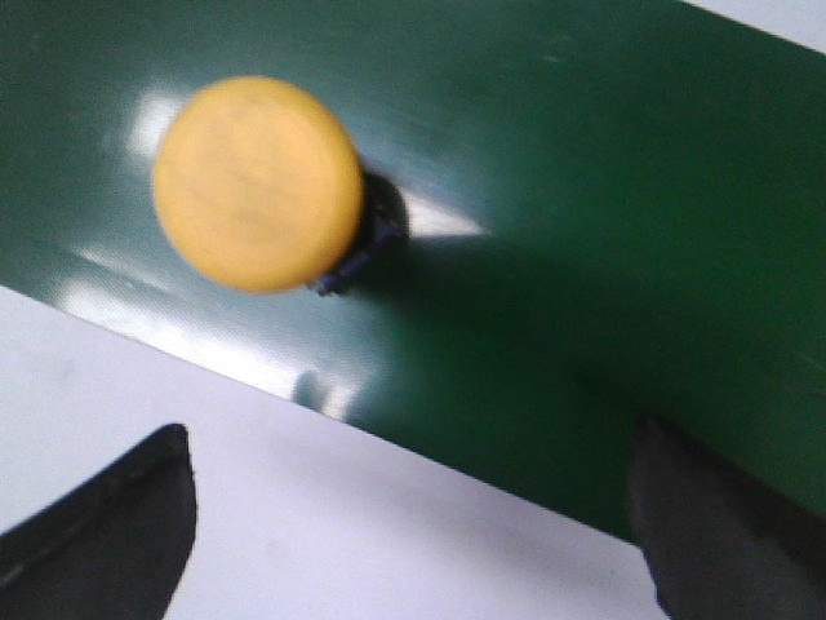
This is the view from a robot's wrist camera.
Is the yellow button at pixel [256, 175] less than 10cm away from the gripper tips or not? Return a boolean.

true

